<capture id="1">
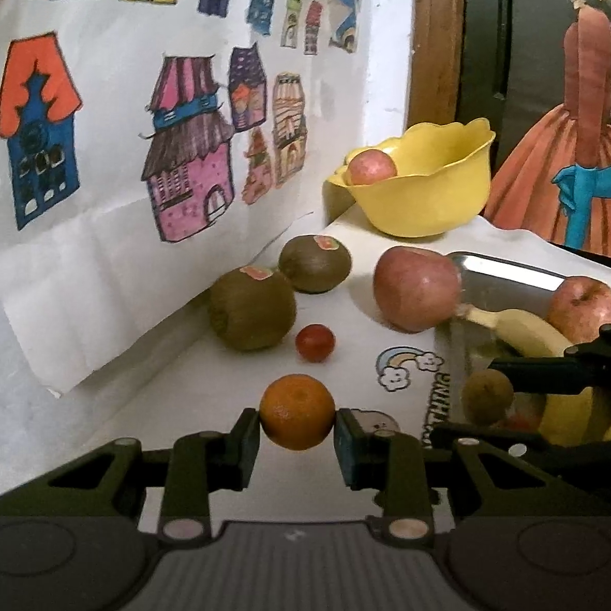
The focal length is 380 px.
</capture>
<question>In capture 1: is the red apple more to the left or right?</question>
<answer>Right.</answer>
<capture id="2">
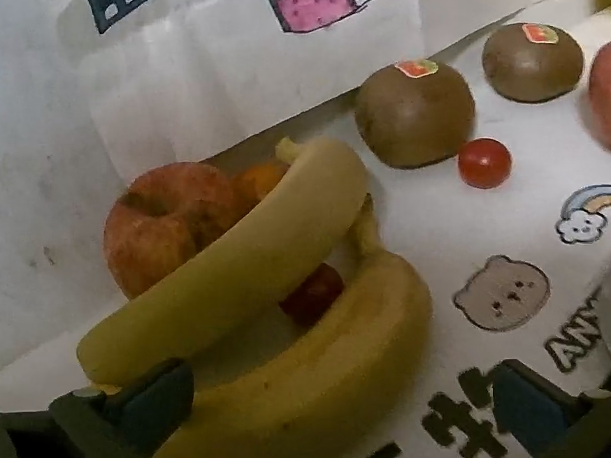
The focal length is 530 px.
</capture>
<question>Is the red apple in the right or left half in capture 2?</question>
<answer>Left.</answer>
